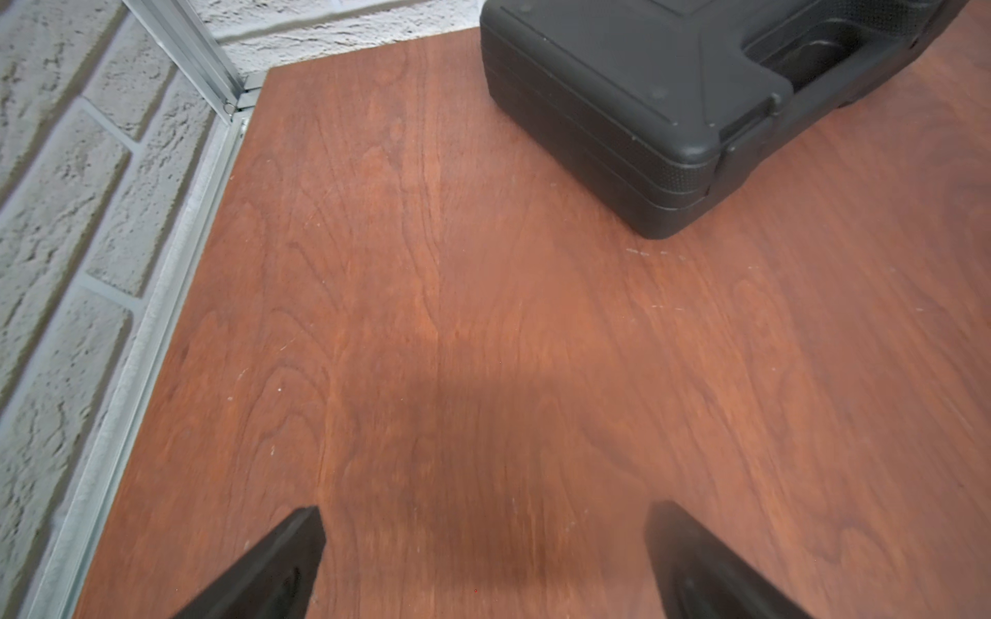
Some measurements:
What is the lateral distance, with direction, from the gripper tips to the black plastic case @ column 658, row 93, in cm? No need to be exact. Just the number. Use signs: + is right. 8
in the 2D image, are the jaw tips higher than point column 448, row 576 yes
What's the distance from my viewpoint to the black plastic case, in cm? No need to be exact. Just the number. 17
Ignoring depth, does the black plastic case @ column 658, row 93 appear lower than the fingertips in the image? no
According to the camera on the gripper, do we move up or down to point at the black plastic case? up
